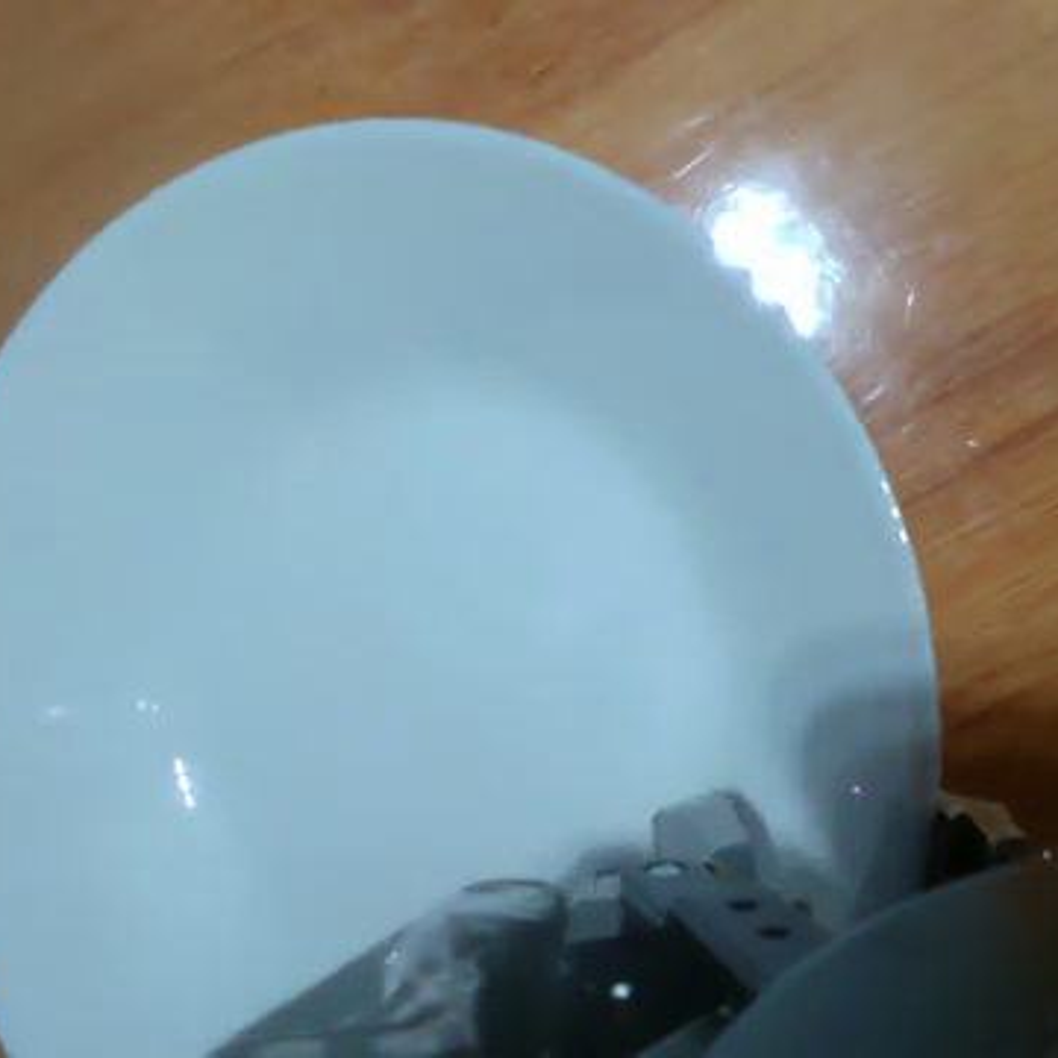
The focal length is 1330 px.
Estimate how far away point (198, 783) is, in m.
0.254
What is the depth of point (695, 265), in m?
0.219
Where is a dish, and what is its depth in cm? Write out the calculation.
Position in the image: (418, 577)
Opposite edges: (295, 133), (457, 882)
Size in the image = √((457 − 295)² + (882 − 133)²) = 766 px
Actual size ≈ 13.7 cm
Depth = focal length × actual size ÷ size in the image = 1330 × 13.7 ÷ 766 = 23.8 cm
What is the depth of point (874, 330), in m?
0.264
